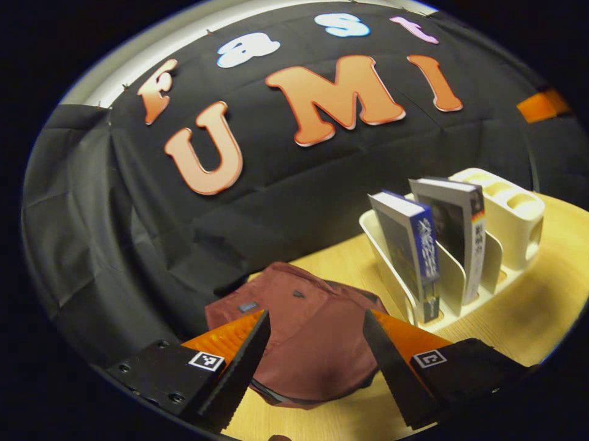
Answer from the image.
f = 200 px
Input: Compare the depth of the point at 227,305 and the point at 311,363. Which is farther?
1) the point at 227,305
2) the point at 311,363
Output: 1)
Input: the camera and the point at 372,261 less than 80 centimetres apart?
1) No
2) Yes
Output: 2)
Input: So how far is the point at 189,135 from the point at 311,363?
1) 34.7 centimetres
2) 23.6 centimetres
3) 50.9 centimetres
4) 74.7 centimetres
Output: 4)
